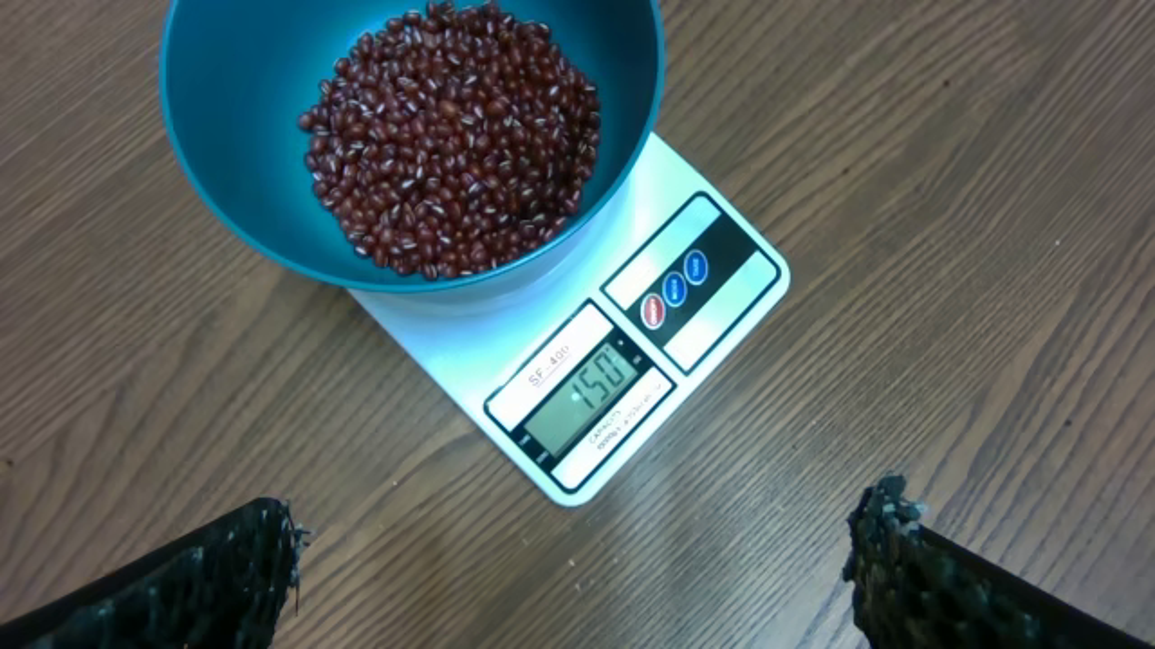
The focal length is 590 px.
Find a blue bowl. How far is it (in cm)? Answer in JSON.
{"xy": [249, 51], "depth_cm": 22.5}
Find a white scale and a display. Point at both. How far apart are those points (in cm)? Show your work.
White scale: at (571, 345), depth ≈ 25.9 cm
Display: at (603, 375), depth ≈ 26.0 cm
Offset across the image ≈ 2.0 cm
Depth offset = 26.0 - 25.9 = 0.1 cm
Total distance = √(offset across the image² + depth offset²) = √(2.0² + 0.1²) = 2.0 cm
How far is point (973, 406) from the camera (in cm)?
27.7
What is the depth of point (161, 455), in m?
0.268
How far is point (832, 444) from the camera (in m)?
0.273
